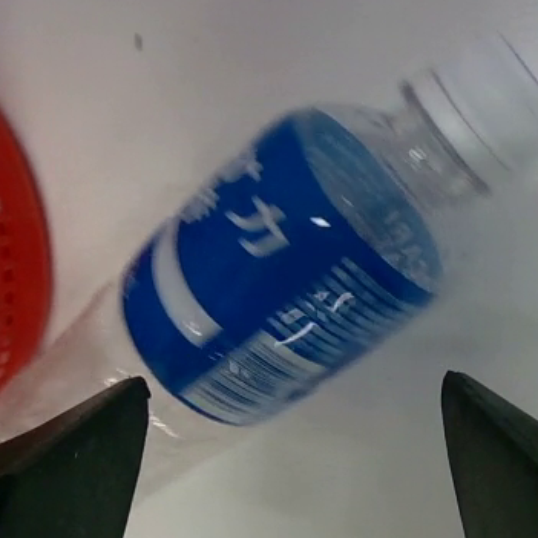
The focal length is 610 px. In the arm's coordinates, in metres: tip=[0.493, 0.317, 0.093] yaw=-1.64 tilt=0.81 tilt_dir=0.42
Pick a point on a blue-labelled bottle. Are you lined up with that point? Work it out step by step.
Blue-labelled bottle: at (281, 290)
Going straight down, the gripper lands at: (294, 388)
Error right in the image ~ 0.003 m
Error up in the image ~ 0.025 m
Image right, in the arm's axes = (cos(yaw), sin(yaw)) = (cos(-1.64), sin(-1.64)) = (-0.069, -0.998)
Image up, in the arm's axes = (-sin(yaw), cos(yaw)) = (0.998, -0.069)
Move = error right * image right + error up * image up = 0.003 * (-0.069, -0.998) + 0.025 * (0.998, -0.069) = (0.025, -0.005) m
New position = tip + move = (0.493, 0.317) + (0.025, -0.005) = (0.518, 0.312) m
Length of the move = sqrt(0.025**2 + (-0.005)**2) = 0.025 m
Lined up (within 0.02 m)? 0.025 >= 0.02, so no
